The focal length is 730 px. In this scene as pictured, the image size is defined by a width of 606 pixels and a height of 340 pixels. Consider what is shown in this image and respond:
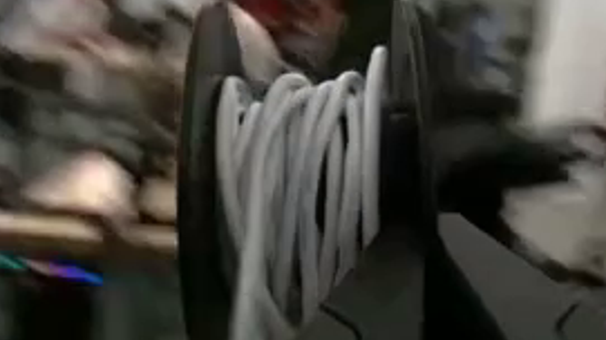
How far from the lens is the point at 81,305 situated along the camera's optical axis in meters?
2.395

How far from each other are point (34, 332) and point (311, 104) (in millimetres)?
2569

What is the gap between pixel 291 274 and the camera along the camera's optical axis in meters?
0.122

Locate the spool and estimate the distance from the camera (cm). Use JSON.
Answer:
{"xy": [401, 218], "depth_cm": 10.3}

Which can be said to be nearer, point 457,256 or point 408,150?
point 457,256

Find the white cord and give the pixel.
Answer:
[289, 218]

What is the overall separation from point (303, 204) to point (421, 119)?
25 millimetres

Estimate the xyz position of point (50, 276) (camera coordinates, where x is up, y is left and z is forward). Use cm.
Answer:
(-33.6, 80.5, 241.3)

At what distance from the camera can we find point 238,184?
125 millimetres

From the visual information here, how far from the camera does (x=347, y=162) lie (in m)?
0.118

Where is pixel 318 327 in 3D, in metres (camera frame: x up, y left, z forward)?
(-0.015, -0.002, 0.071)

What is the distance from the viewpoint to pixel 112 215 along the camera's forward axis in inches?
89.49

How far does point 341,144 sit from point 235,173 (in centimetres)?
1.8

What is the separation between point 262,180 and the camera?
121 mm

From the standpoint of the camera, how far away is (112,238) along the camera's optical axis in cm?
217.5

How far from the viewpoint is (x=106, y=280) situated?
2334 millimetres

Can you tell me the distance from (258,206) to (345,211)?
0.048 ft
